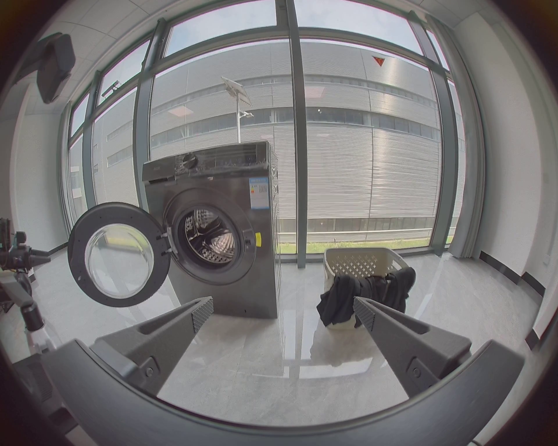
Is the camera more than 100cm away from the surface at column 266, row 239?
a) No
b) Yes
a

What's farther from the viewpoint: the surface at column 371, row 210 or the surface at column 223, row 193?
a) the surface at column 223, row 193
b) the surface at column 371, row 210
b

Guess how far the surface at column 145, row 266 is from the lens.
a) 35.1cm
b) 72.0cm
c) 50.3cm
c

